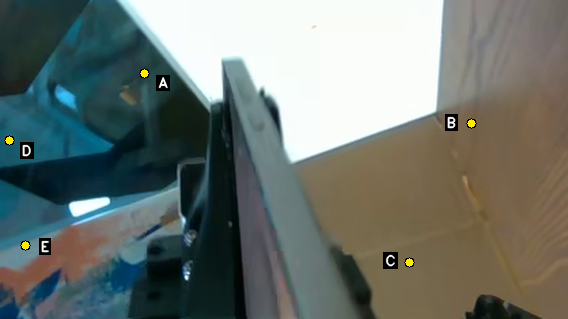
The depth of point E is 97.5 cm.
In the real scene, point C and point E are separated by 85.5 cm, point to point.
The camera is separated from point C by 76.1 cm.
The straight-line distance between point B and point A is 48.3 cm.
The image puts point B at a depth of 68.1 cm.
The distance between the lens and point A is 64.5 cm.
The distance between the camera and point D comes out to 69.7 cm.
